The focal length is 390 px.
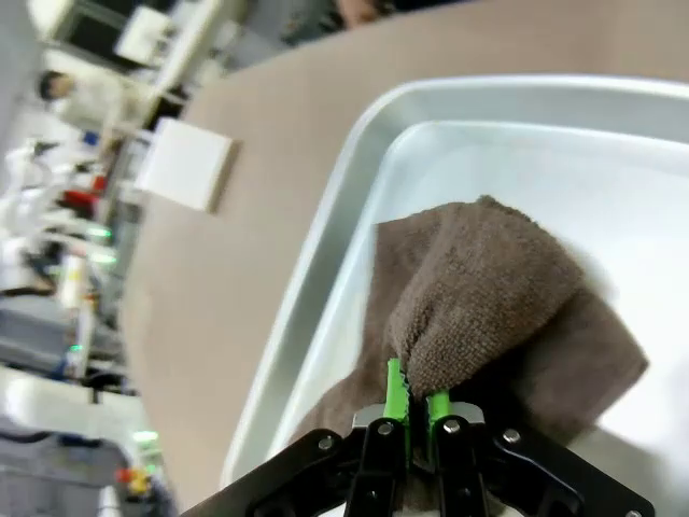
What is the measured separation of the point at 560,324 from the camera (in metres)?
0.130

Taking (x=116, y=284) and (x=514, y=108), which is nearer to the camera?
(x=514, y=108)

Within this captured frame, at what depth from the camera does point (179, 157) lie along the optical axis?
0.487m

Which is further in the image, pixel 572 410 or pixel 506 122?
pixel 506 122

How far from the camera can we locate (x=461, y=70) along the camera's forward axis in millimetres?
234

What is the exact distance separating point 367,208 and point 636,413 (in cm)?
20.7

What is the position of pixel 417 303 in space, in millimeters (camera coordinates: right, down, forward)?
(26, 11, 128)

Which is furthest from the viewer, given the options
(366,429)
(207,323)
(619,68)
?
(207,323)

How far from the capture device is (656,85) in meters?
0.115

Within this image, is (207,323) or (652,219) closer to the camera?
(652,219)

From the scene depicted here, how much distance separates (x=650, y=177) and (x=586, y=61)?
3.14 inches

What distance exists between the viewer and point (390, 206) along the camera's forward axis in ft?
0.832

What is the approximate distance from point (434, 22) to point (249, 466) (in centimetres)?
38.3

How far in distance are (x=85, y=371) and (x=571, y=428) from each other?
2.385m

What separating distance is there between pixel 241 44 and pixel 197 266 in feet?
12.826

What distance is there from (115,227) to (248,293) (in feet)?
6.957

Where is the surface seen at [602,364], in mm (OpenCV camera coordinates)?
(99, 35, 122)

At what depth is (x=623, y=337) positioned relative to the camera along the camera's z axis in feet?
0.412

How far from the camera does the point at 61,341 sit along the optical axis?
12.642 feet

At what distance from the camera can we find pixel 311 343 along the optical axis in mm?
277

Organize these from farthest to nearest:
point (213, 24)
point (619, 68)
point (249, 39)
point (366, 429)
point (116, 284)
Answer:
point (249, 39), point (116, 284), point (213, 24), point (619, 68), point (366, 429)

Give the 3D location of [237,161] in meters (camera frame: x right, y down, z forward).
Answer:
(-0.131, -0.141, 0.484)

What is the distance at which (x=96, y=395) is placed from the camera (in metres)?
0.702
